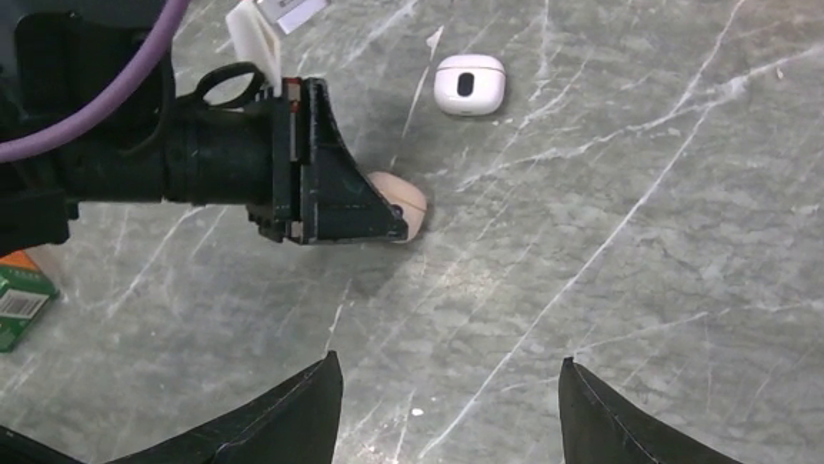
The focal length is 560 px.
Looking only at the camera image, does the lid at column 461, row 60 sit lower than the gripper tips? No.
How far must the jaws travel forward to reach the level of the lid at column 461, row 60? Around 13.0 in.
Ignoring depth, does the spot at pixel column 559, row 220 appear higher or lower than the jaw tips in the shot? Higher.
